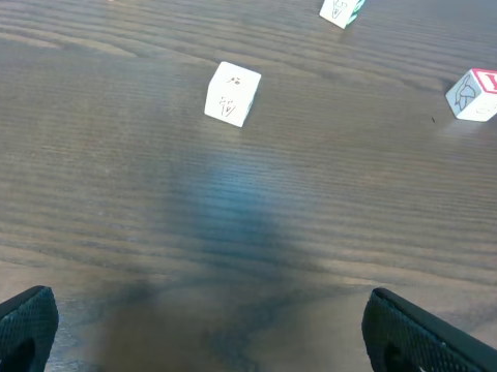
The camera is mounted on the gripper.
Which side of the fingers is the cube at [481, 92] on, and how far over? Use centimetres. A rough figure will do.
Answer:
22 to the right
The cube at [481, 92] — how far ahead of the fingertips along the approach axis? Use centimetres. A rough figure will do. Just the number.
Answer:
20
